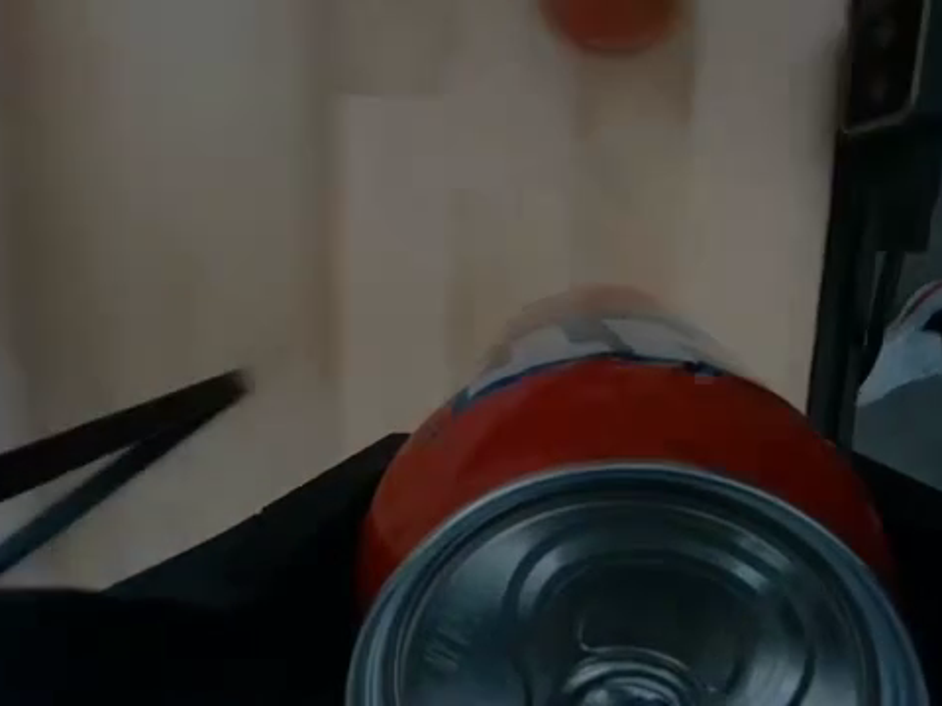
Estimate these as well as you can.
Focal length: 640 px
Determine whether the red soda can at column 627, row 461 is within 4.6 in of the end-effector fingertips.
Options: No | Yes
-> Yes
